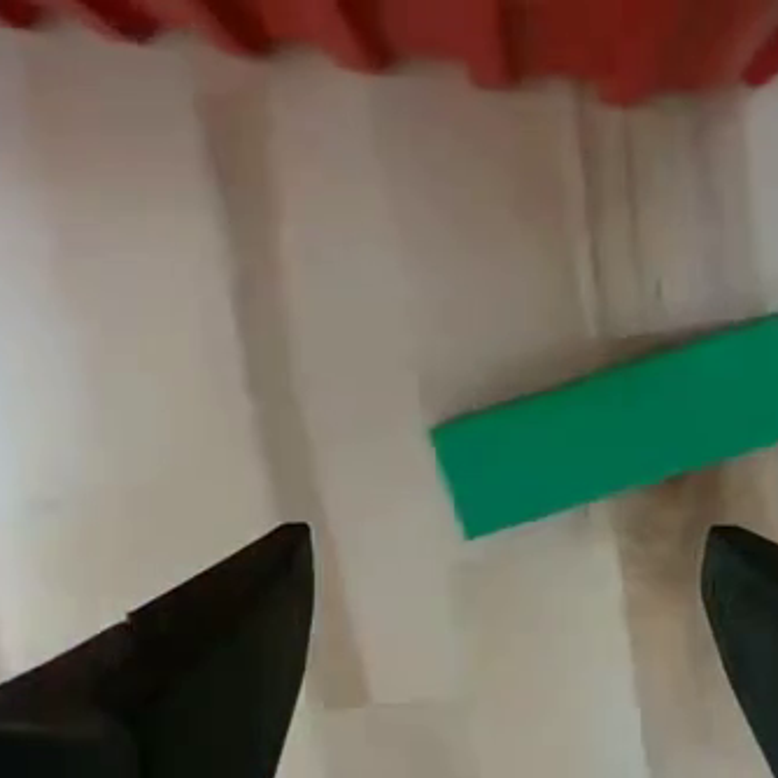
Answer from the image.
- How much lateral travel brings the tool tip in line with the green block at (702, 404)?
- 5.2 cm to the right.
- How far forward until the jaws are level with the green block?
- Roughly 7.5 cm ahead of the tips.
